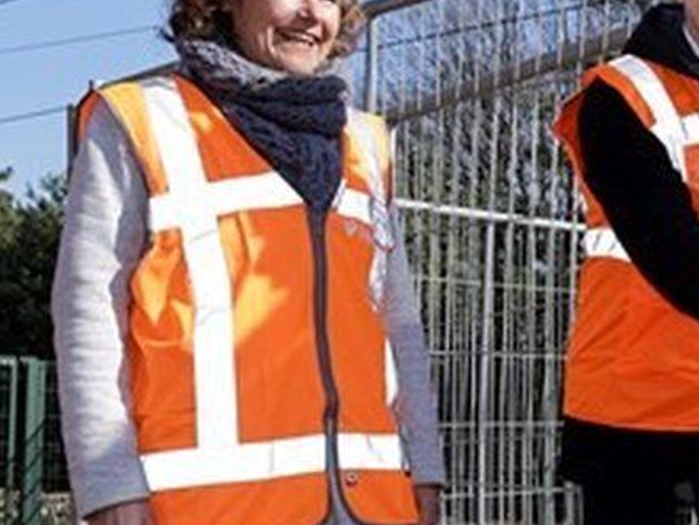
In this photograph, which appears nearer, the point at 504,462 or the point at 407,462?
the point at 407,462

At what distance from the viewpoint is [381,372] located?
9.84 feet

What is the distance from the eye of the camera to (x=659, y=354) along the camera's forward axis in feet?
10.9

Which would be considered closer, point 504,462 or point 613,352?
point 613,352

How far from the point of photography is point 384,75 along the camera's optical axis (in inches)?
190

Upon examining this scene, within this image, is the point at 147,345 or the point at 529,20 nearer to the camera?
the point at 147,345

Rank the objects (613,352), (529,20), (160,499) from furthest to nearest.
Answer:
(529,20) > (613,352) > (160,499)

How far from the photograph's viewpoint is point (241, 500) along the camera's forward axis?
9.06 ft

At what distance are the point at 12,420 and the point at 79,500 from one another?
11.9m

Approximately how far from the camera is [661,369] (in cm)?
332

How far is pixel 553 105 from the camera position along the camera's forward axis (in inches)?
174

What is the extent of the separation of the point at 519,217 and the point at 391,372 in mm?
1564

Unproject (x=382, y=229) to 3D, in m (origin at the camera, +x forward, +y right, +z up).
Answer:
(3.12, 0.06, 0.06)

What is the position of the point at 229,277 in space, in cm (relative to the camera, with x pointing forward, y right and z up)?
(284, -19, -2)

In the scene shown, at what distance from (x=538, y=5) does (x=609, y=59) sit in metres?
0.31

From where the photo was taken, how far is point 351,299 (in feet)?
9.67

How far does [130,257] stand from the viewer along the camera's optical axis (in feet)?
9.40

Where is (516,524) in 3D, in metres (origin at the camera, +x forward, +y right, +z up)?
(4.59, 0.42, -0.66)

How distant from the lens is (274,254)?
287 cm

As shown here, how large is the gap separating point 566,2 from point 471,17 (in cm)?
32

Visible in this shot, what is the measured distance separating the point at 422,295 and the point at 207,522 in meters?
2.10

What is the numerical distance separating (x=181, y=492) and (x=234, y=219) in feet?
1.43

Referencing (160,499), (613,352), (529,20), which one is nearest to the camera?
(160,499)
